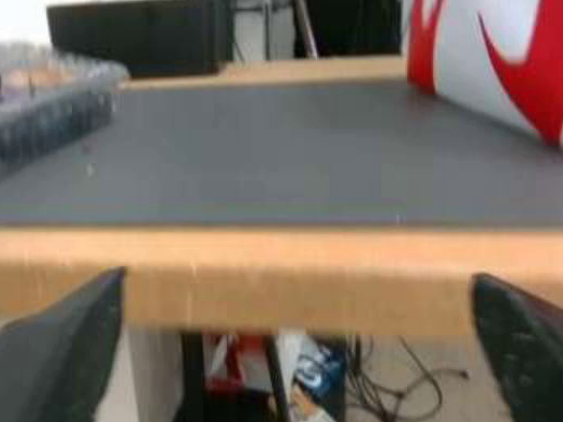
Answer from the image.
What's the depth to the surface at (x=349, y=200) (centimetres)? The z-distance from the camera to the surface at (x=349, y=200) is 24.4 cm.
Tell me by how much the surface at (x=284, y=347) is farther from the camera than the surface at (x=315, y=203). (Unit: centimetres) In this image, the surface at (x=284, y=347) is behind the surface at (x=315, y=203) by roughly 95.3 cm.
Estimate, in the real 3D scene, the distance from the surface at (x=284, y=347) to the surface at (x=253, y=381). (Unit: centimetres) The surface at (x=284, y=347) and the surface at (x=253, y=381) are 12.6 cm apart.
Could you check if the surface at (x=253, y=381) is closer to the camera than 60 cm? no
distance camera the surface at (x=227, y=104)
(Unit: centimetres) The camera sees the surface at (x=227, y=104) at a depth of 49.9 cm.
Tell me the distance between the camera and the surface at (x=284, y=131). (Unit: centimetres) The distance from the camera to the surface at (x=284, y=131) is 38.4 cm.
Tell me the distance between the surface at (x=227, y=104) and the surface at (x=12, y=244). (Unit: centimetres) Taking depth into account, the surface at (x=227, y=104) and the surface at (x=12, y=244) are 29.8 cm apart.
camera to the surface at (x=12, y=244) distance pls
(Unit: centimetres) The distance from the camera to the surface at (x=12, y=244) is 22.1 cm.
